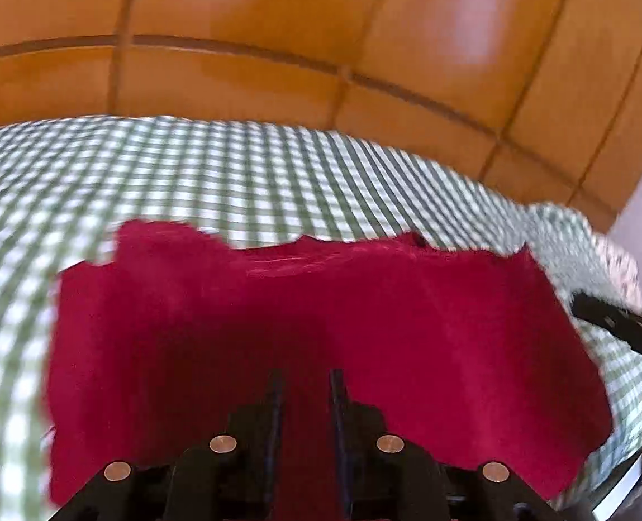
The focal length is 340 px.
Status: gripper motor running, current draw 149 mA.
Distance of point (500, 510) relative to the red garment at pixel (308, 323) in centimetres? approximately 20.7 cm
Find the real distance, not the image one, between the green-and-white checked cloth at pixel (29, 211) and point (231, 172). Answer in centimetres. approximately 25.1 cm
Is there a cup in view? No, there isn't.
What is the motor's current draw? The current draw is 149 mA.
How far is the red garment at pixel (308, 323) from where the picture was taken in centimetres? approximately 25.1 cm
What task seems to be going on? The gripper seems to be handling or folding a piece of red fabric.
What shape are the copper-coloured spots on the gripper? They are round.
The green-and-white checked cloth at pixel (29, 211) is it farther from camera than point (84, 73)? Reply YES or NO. NO
